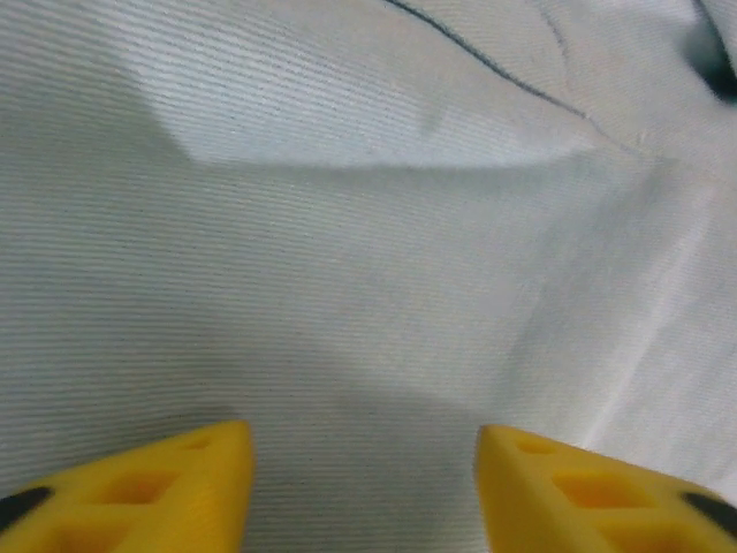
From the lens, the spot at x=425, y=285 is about 12.2cm away.
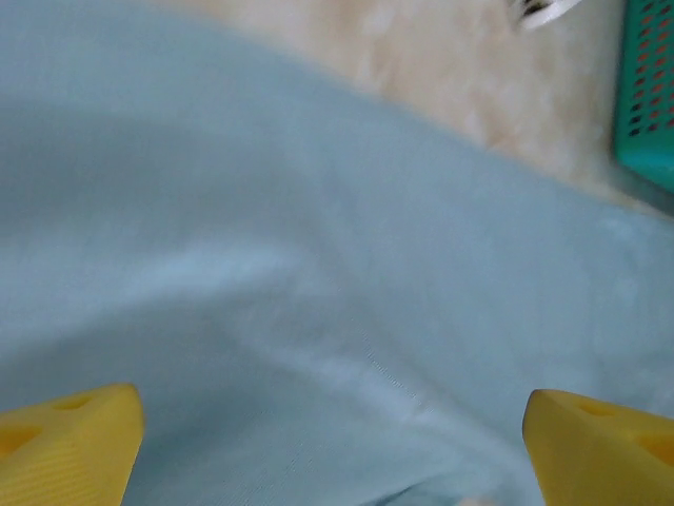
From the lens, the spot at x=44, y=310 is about 13.7cm away.
